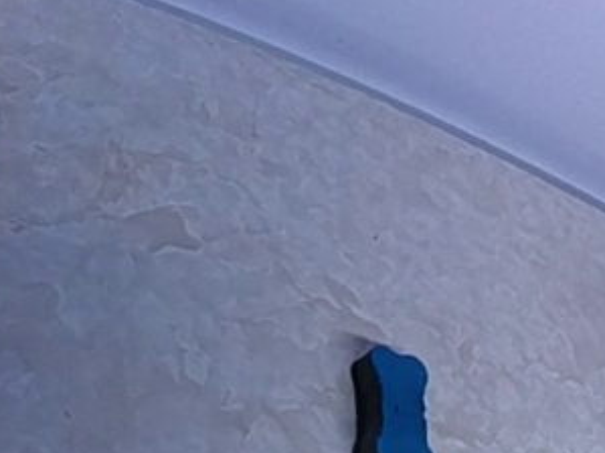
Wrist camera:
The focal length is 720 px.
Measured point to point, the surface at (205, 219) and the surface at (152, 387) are 11.0 centimetres apart.
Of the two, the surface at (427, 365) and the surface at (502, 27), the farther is the surface at (502, 27).
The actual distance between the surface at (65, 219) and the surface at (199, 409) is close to 11.5 centimetres.
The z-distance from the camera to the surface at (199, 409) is 32.2 centimetres.
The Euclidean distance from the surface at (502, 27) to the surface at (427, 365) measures 29.7 centimetres.
